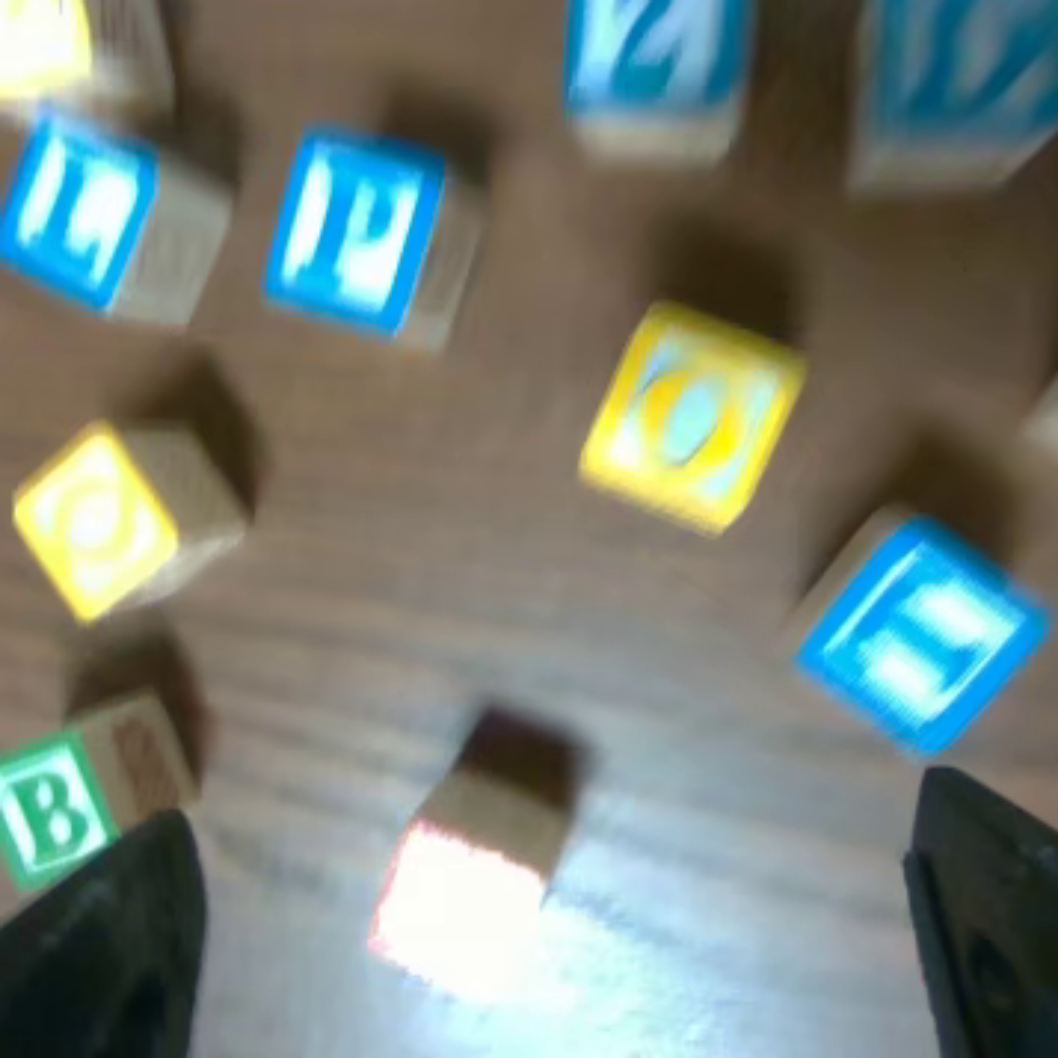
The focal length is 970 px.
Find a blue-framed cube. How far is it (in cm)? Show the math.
Pixel: (917, 629)
Edges: (859, 706), (976, 553)
Size in pixels = √((976 − 859)² + (706 − 553)²) = 193 px
Actual size ≈ 3.3 cm
Depth = focal length × actual size / size in pixels = 970 × 3.3 / 193 = 16.6 cm
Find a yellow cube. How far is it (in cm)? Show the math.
Pixel: (706, 380)
Edges: (615, 383), (772, 452)
Size in pixels = √((772 − 615)² + (452 − 383)²) = 171 px
Actual size ≈ 3.0 cm
Depth = focal length × actual size / size in pixels = 970 × 3.0 / 171 = 17.0 cm
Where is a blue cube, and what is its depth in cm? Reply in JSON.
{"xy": [976, 63], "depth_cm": 15.4}
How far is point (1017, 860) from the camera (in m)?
0.075
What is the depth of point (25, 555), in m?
0.238
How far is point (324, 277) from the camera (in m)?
0.182
